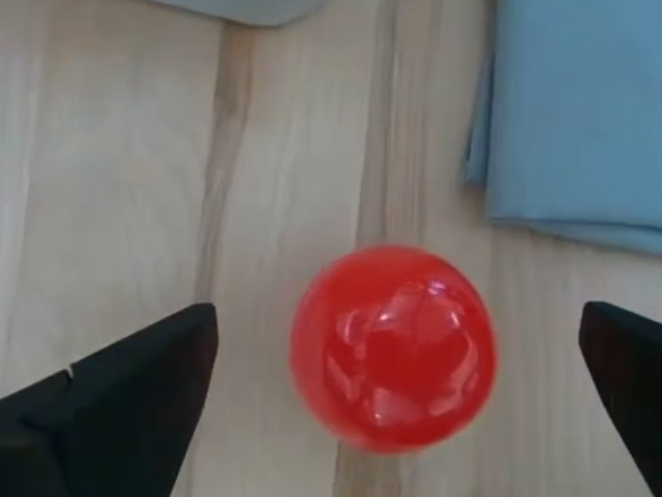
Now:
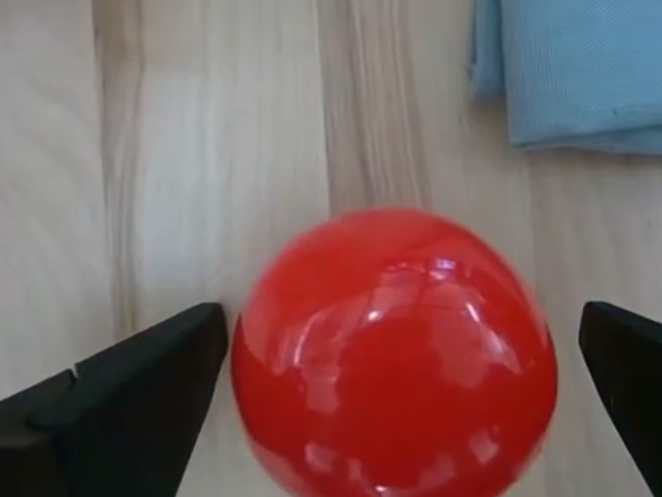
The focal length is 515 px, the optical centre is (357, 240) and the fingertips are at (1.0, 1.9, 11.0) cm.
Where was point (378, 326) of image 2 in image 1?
[392, 321]
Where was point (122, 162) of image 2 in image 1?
[219, 184]
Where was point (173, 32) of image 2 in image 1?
[269, 102]
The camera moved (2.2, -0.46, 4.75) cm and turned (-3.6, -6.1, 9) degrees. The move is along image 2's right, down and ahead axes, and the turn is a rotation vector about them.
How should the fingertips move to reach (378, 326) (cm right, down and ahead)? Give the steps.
Match in image 1: (392, 321)
Lens distortion: small
With the camera's turn undone = (392, 321) rotated by (3.6, 6.1, -9) degrees = (457, 278)
Parallax in x = 457 - 378 = 79 px
Pixels from centre = 457 - 357 = 100 px
Depth = (focal length · move right - pixels from centre · move ahead) / parallax = (515 · 2.2 - 100 · 4.75) / 79 = (1133 - 475) / 79 = 658 / 79 = 8.3 cm
Right of the camera = (x - centre x) · depth / focal length = (378 - 357) · 8.3 / 515 = 0.3 cm
Down from the camera = (y - centre y) · depth / focal length = (326 - 240) · 8.3 / 515 = 1.4 cm
From the fingertips = (right, down, depth) - fingertips = (0.3, 1.4, 8.3) - (1.0, 1.9, 11.0) = (-0.7, -0.5, -2.7) cm
Would the fingertips close on that exact spot? maybe
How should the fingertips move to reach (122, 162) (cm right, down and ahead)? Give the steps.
Match in image 1: (219, 184)
Lens distortion: small
With the camera's turn undone = (219, 184) rotated by (3.6, 6.1, -9) degrees = (266, 171)
Parallax in x = 266 - 122 = 144 px
Pixels from centre = 266 - 357 = -91 px
Depth = (focal length · move right - pixels from centre · move ahead) / parallax = (515 · 2.2 - (-91) · 4.75) / 144 = (1133 - (-432.25)) / 144 = 1565.25 / 144 = 10.9 cm
Right of the camera = (x - centre x) · depth / focal length = (122 - 357) · 10.9 / 515 = -5.0 cm
Down from the camera = (y - centre y) · depth / focal length = (162 - 240) · 10.9 / 515 = -1.7 cm
From the fingertips = (right, down, depth) - fingertips = (-5.0, -1.7, 10.9) - (1.0, 1.9, 11.0) = (-6.0, -3.6, -0.1) cm
Would the fingertips close on that exact spot? no
